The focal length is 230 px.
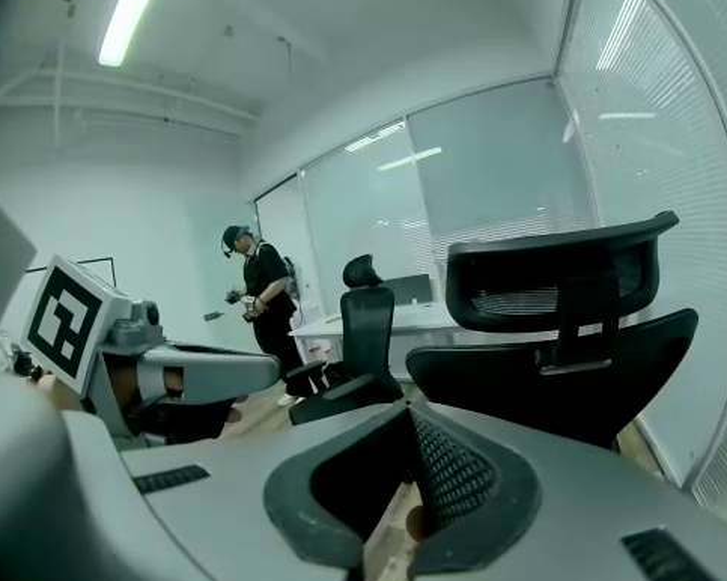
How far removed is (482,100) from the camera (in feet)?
4.270

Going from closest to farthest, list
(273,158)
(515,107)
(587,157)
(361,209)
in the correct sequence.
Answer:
(587,157), (515,107), (361,209), (273,158)

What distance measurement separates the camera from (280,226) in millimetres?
2750

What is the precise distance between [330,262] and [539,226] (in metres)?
1.887

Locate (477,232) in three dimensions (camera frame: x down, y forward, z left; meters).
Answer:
(-0.437, 1.514, -0.837)

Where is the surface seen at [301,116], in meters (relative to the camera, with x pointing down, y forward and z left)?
(-2.000, 2.292, 0.792)

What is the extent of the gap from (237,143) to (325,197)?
6.990 ft

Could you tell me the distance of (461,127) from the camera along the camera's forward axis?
4.711ft

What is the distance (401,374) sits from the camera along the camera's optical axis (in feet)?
6.999

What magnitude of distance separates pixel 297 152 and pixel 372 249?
1519mm

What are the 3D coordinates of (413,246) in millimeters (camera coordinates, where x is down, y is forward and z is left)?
(-366, 1807, -400)

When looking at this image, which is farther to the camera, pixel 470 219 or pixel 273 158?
pixel 273 158

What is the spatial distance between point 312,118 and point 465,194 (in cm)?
195.2

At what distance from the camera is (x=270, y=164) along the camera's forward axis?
2667mm

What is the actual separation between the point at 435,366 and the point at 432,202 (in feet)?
5.321

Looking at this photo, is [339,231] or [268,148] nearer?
[339,231]

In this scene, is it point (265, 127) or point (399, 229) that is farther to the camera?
point (265, 127)

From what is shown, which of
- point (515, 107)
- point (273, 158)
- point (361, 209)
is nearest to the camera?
point (515, 107)

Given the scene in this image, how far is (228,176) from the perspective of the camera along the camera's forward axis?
2.893 m

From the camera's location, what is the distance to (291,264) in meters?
2.706

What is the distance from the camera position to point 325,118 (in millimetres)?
2113

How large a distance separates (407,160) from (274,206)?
1.809 m

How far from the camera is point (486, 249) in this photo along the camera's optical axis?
0.219m
